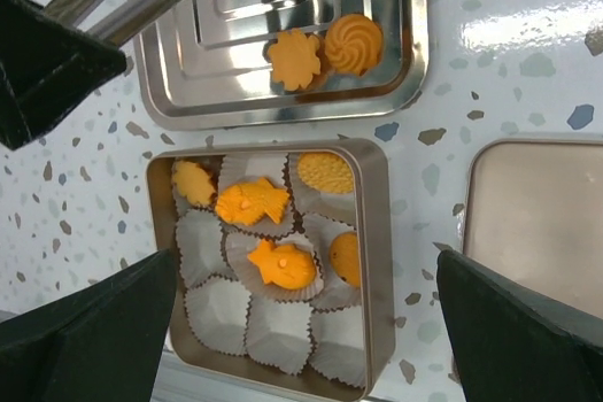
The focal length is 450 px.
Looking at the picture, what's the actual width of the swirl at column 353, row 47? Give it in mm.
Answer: 39 millimetres
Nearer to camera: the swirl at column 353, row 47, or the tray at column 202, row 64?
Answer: The swirl
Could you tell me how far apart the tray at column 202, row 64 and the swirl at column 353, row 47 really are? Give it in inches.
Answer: 5.7 inches
